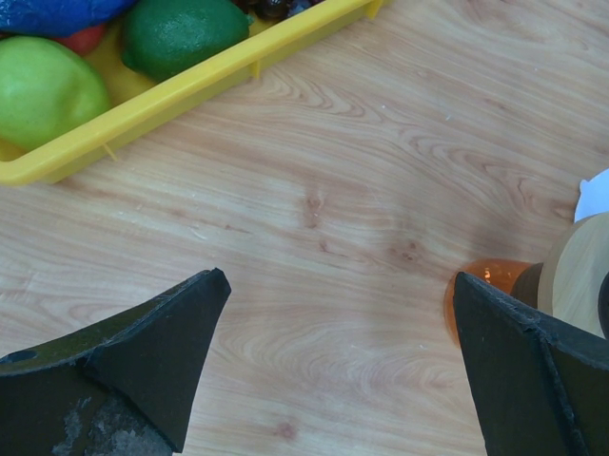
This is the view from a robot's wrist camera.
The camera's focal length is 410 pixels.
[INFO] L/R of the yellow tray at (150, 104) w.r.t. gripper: left
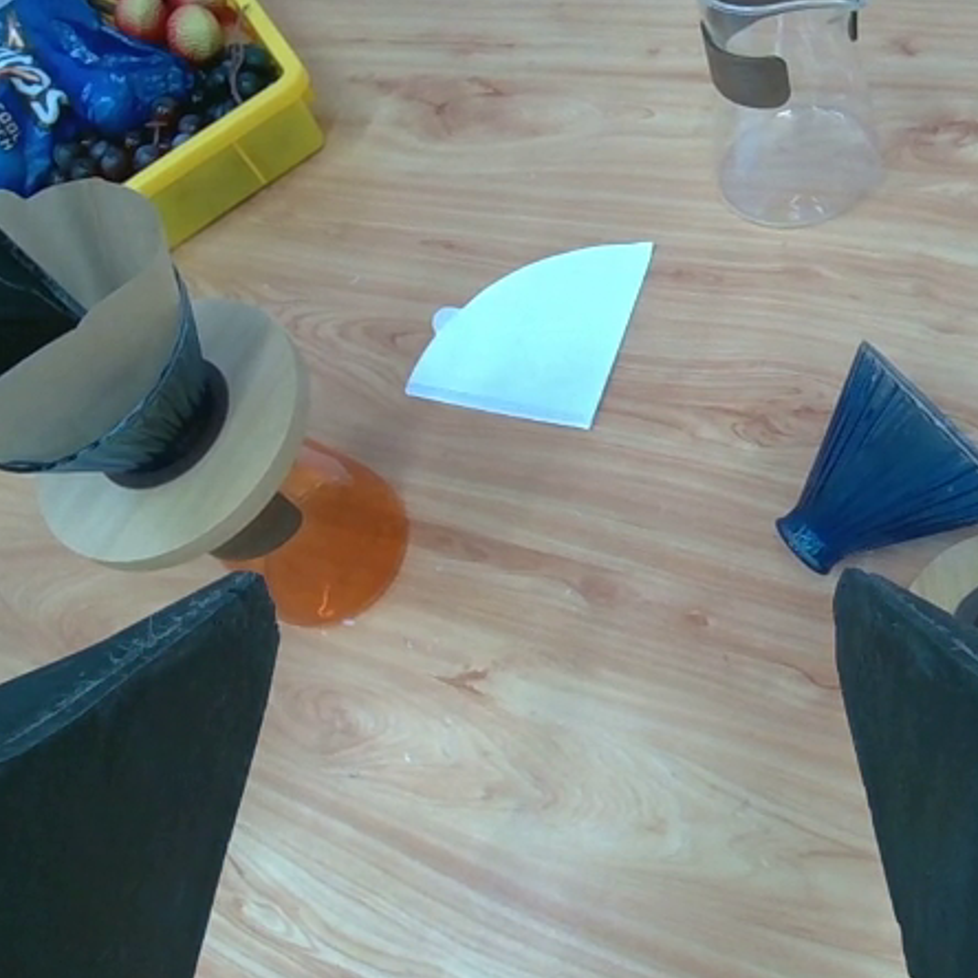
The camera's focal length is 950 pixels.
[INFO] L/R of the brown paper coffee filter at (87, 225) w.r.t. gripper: left
